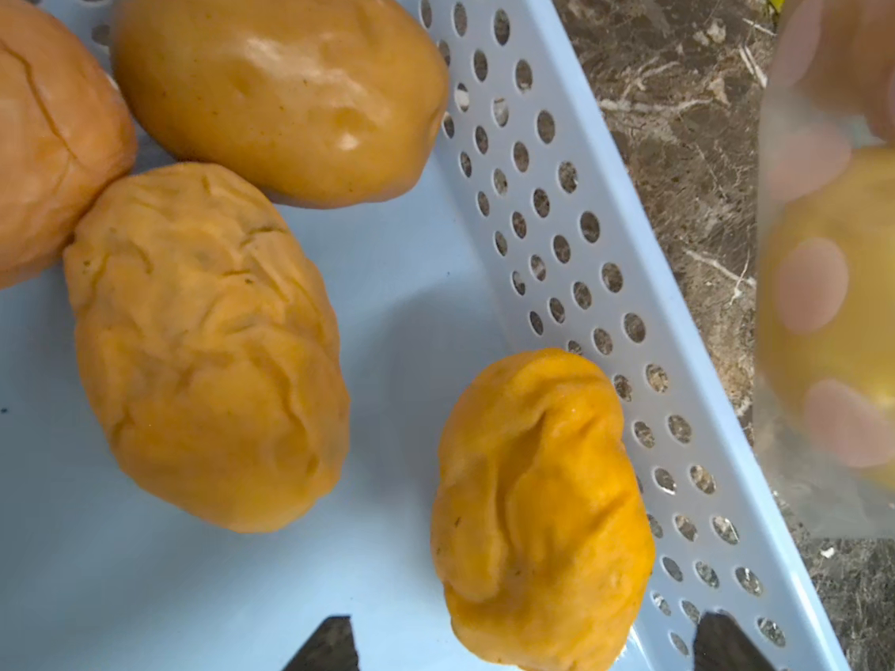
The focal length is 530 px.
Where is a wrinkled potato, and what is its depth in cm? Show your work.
Location: (540, 519)
Edge pixels: (431, 549), (641, 498)
Size in the image = sqrt((641 - 431)^2 + (549 - 498)^2) = 216 px
True size ≈ 5.9 cm
Depth = focal length * true size / size in the image = 530 * 5.9 / 216 = 14.5 cm
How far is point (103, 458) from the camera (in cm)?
14.7
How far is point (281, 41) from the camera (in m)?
0.133
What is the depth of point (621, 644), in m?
0.144
